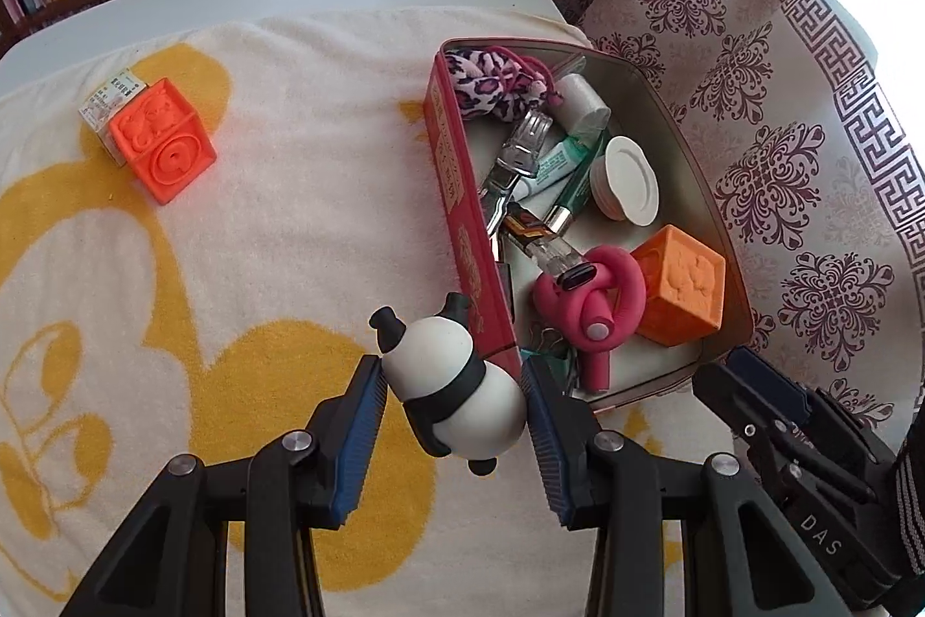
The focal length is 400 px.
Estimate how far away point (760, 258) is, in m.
0.286
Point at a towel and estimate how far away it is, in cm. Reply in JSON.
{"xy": [161, 304], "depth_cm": 19.3}
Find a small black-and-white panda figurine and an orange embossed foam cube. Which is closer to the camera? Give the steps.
Small black-and-white panda figurine: at (464, 406), depth ~ 9.9 cm
Orange embossed foam cube: at (161, 137), depth ~ 17.8 cm
Compare the depths: 9.9 < 17.8
Closer: small black-and-white panda figurine
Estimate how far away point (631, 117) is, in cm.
30.7
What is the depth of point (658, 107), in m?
0.274
